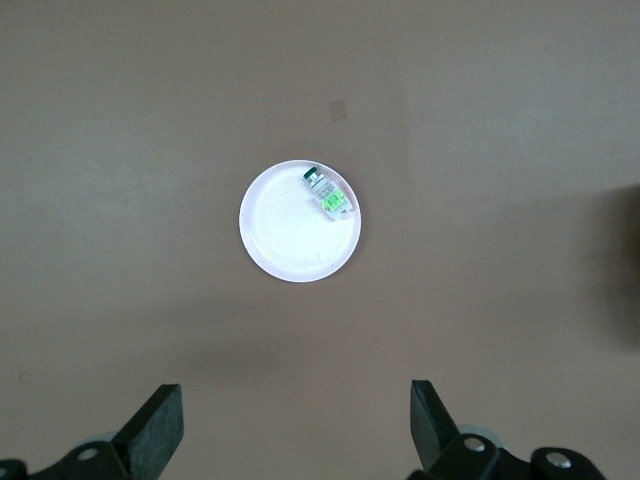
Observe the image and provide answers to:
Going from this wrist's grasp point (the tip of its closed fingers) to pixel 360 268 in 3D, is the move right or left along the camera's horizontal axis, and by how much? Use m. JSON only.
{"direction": "right", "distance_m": 0.069}

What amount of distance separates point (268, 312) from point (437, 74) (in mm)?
445

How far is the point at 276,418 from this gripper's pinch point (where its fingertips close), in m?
0.530

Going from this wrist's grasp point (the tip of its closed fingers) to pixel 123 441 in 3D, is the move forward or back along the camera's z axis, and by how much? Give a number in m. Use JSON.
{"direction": "back", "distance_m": 0.051}

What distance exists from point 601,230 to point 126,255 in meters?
0.741

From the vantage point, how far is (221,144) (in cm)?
59.7

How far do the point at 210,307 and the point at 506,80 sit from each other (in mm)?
570

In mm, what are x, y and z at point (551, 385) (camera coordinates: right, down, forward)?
(362, 224, 609)

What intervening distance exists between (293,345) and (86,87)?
520 mm

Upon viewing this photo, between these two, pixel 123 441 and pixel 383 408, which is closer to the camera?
pixel 123 441

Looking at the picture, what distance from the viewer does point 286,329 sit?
24.51 inches

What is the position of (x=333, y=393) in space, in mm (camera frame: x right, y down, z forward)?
(17, 243, 629)

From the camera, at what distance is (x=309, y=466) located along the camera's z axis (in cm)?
64.4

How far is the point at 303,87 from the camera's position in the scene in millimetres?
581

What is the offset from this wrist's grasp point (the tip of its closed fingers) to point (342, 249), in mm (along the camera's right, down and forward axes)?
(40, -54, 436)

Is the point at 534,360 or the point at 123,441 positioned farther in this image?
the point at 534,360

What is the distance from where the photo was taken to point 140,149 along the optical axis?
0.605 meters

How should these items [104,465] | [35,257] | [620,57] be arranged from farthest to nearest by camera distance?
[35,257] > [620,57] > [104,465]

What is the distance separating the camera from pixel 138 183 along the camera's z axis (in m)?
0.611

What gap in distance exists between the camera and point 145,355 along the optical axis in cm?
63.9

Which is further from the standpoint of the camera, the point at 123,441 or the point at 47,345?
the point at 47,345

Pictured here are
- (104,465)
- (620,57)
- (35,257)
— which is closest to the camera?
(104,465)

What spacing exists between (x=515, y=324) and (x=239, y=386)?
1.486 ft

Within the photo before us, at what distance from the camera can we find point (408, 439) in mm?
631

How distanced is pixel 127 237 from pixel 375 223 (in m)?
0.397

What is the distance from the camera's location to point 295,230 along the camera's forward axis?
1.982 feet

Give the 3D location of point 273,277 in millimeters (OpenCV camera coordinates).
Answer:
(-79, 53, 615)
